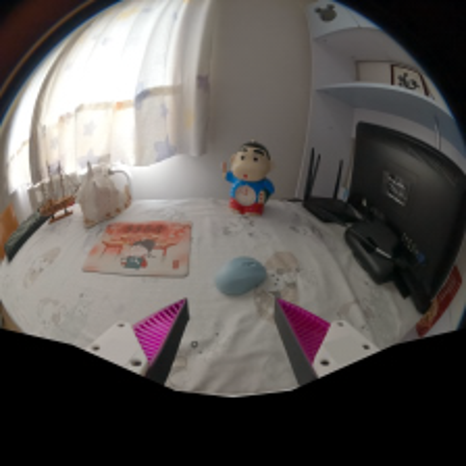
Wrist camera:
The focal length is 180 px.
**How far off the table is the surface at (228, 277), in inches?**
Roughly 0.9in

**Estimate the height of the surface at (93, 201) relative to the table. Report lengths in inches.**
Roughly 3.0in

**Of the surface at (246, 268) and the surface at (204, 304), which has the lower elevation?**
The surface at (204, 304)

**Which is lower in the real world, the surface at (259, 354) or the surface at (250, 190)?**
The surface at (259, 354)

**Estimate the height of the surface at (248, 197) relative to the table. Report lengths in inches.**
Roughly 2.3in

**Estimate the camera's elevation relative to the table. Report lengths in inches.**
Roughly 10.4in

